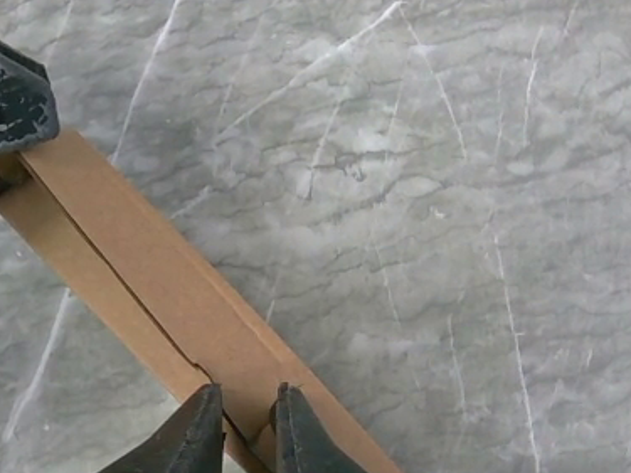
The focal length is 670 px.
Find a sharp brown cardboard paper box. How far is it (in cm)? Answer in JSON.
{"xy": [121, 258], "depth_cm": 15.9}
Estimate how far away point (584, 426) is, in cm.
23.5
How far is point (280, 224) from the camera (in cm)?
24.9
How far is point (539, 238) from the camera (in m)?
0.245
